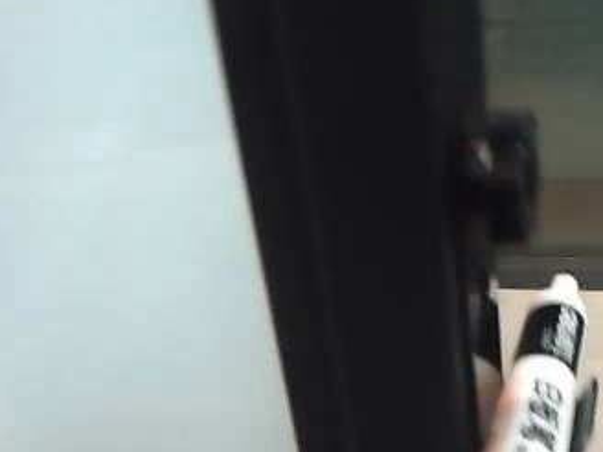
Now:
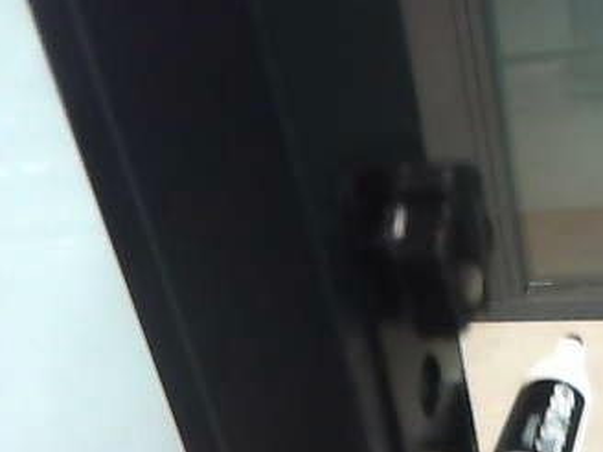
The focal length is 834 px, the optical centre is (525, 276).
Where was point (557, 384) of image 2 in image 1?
[563, 307]
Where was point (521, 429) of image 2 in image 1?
[538, 337]
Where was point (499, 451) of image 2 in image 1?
[521, 354]
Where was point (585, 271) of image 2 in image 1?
hidden
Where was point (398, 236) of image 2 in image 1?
[486, 165]
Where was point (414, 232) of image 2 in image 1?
[498, 163]
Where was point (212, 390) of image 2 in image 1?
[329, 278]
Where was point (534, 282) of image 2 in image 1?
hidden
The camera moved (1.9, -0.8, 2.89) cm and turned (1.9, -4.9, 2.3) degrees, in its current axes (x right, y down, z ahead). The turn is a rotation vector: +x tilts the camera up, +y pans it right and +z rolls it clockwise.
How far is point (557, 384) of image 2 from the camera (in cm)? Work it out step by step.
Same point in image 1: (563, 307)
Lens distortion: small
Corrected for the turn = (563, 307) rotated by (-1.9, 4.9, -2.3) degrees = (637, 332)
Disparity in x = 637 − 557 = 80 px
Pixels from centre = 637 − 525 = 112 px
Depth = (focal length × move right − pixels from centre × move ahead) / disparity = (834 × 1.9 − 112 × 2.89) / 80 = (1584.6 − 323.68) / 80 = 1260.92 / 80 = 15.8 cm
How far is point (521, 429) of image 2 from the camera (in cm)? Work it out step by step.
Same point in image 1: (538, 337)
Lens distortion: small
Corrected for the turn = (538, 337) rotated by (-1.9, 4.9, -2.3) degrees = (613, 363)
Disparity in x = 613 − 521 = 92 px
Pixels from centre = 613 − 525 = 88 px
Depth = (focal length × move right − pixels from centre × move ahead) / disparity = (834 × 1.9 − 88 × 2.89) / 92 = (1584.6 − 254.32) / 92 = 1330.28 / 92 = 14.5 cm
